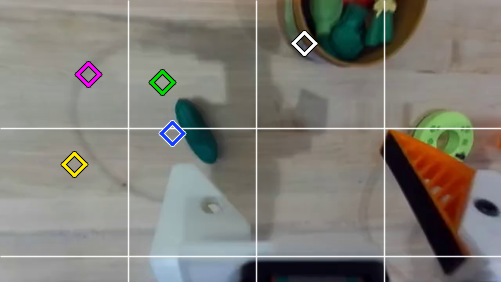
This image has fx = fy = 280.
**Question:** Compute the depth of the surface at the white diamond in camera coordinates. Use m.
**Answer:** 0.33 m.

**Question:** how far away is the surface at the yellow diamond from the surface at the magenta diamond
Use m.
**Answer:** 0.12 m.

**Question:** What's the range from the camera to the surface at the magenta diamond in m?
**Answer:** 0.36 m.

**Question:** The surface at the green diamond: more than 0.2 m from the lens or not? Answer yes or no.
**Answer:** Yes.

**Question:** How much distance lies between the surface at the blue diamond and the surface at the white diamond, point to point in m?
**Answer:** 0.20 m.

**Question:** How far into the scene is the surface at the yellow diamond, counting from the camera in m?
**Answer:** 0.37 m.

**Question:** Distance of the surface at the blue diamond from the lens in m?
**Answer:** 0.38 m.

